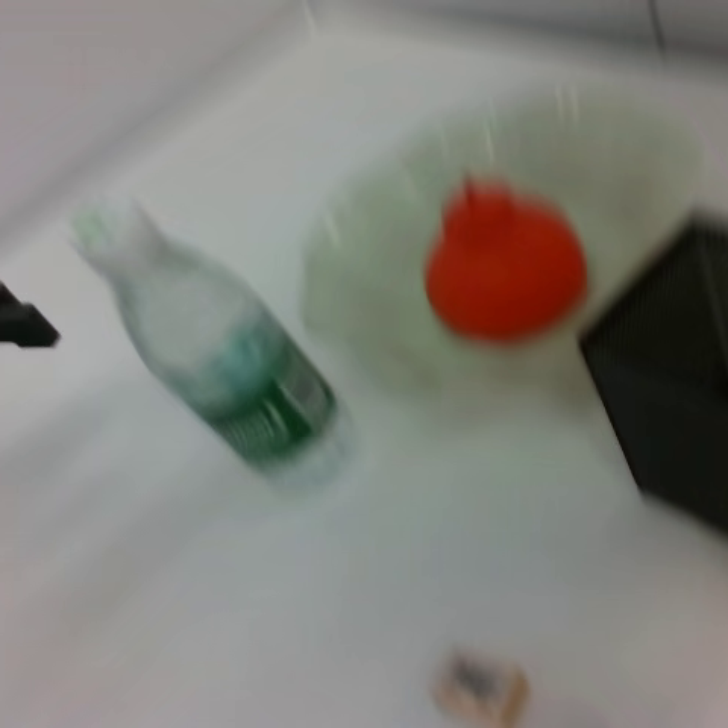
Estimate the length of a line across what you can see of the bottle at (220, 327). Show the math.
Real size ≈ 5.6 cm
Endpoints: (165, 383), (254, 294)
Size in pixels = √((254 − 165)² + (383 − 294)²) = 126 px
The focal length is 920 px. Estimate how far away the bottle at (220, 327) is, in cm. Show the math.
Distance = focal length × real size / size in pixels = 920 × 5.6 / 126 = 40.9 cm
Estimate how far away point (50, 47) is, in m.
0.779
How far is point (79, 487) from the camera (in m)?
0.541
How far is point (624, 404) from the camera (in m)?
0.336
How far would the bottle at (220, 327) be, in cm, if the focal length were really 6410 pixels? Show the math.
Distance = focal length × real size / size in pixels = 6410 × 5.6 / 126 = 284.9 cm
